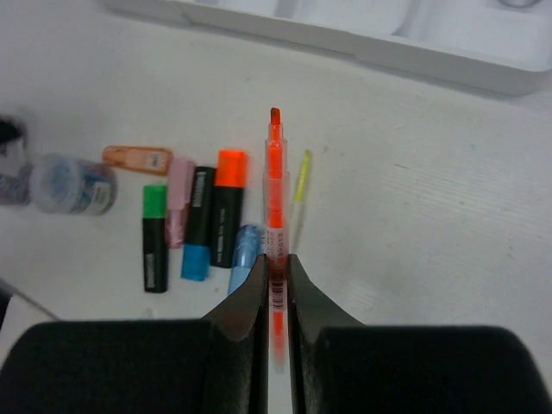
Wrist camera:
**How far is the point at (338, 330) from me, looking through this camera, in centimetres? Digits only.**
3.4

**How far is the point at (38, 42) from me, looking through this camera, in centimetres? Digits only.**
40.5

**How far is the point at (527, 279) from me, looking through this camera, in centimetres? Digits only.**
23.5

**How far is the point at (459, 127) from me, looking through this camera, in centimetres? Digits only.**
25.3

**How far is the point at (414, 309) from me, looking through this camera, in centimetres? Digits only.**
25.9

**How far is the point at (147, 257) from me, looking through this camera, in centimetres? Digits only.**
32.5

